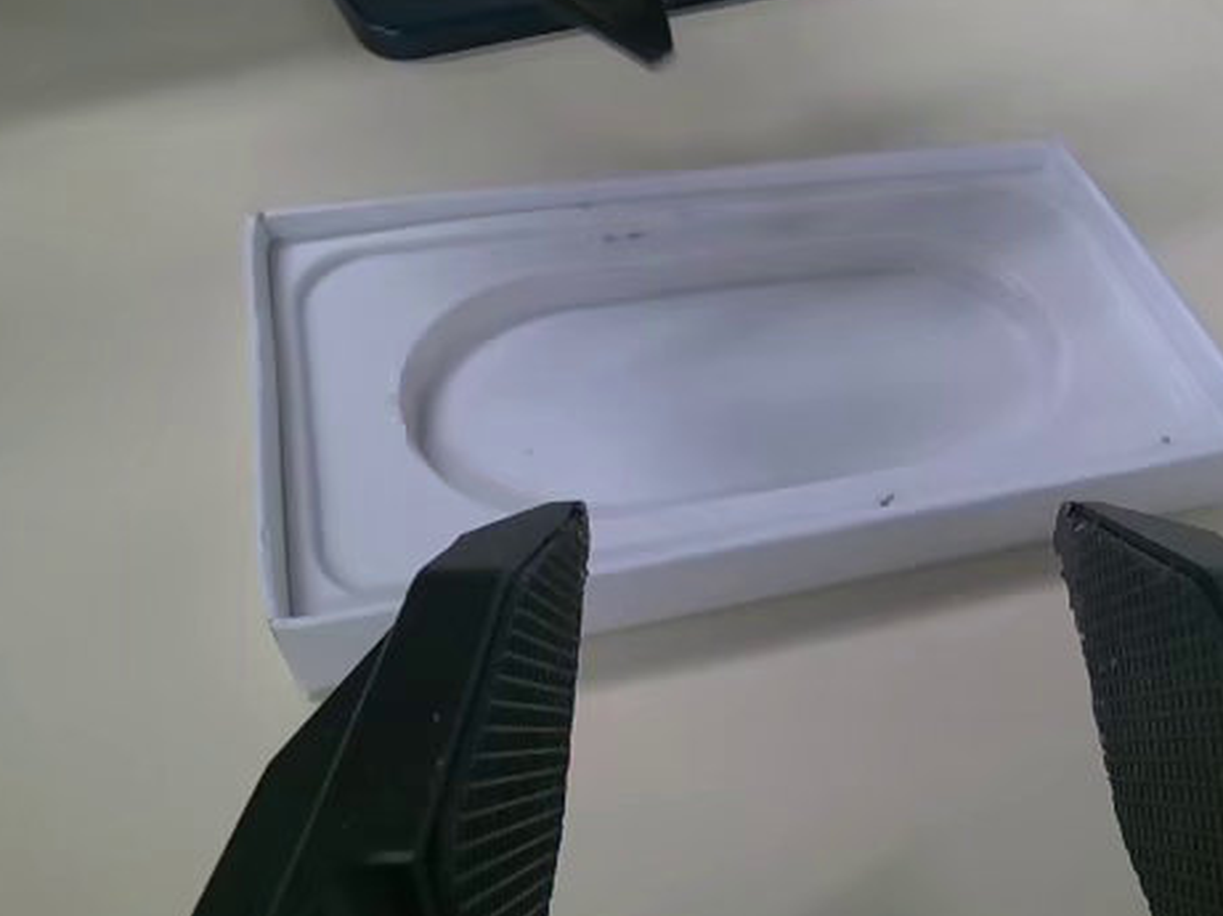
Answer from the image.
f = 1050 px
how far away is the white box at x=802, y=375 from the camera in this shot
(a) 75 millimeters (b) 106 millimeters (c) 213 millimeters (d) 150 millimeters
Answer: (c)
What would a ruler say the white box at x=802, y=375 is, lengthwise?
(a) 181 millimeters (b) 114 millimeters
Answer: (a)
